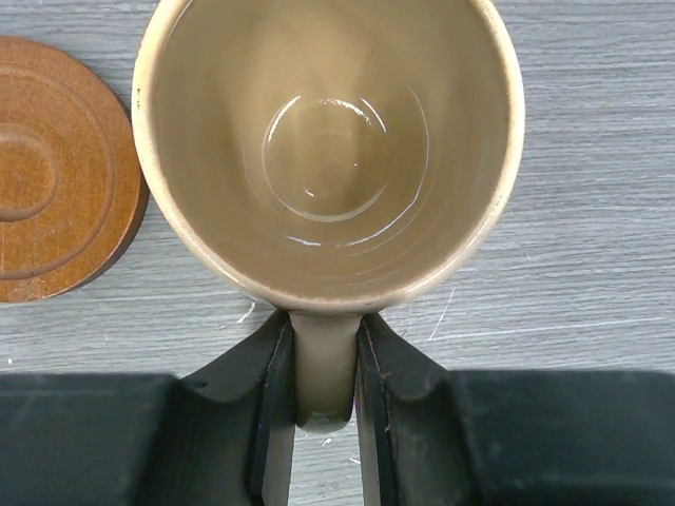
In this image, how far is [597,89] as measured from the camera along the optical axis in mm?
201

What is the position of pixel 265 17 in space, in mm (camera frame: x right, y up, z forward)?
(-20, 72, 123)

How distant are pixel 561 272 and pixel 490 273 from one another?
1.44 inches

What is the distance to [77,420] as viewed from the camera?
0.104ft

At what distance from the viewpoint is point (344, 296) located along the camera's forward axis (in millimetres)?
104

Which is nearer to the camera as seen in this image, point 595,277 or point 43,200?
point 43,200

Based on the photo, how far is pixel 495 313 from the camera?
0.661 feet

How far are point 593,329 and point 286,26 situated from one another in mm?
197

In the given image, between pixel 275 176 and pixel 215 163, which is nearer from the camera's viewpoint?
pixel 215 163

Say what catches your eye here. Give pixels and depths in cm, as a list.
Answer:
- tan-beige glazed mug (328, 148): 16.9 cm

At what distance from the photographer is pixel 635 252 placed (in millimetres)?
206

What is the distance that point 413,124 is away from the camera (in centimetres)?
14.7

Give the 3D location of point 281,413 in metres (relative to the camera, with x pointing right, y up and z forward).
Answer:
(-0.012, -0.037, 0.098)

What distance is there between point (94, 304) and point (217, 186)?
0.099 m

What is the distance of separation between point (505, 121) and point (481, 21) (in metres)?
0.027

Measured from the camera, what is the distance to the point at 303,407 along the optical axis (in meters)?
0.118

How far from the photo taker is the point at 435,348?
0.200 meters

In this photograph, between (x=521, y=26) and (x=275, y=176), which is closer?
(x=275, y=176)
